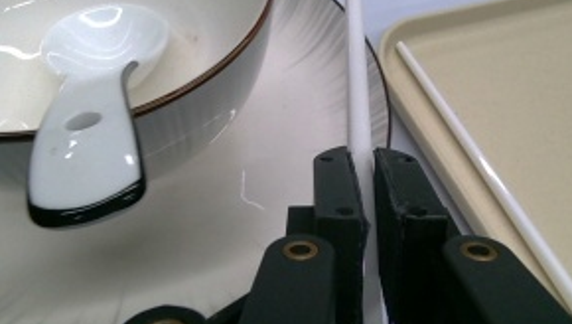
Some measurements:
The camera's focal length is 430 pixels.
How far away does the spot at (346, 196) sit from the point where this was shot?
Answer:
It's roughly 3.3 inches from the lens.
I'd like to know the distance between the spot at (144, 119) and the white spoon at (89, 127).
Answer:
It comes to 0.6 inches.
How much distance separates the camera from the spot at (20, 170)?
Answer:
3.8 inches from the camera.
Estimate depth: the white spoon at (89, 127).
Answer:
Around 3.1 inches.
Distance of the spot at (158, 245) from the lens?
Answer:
Looks like 5.9 inches.
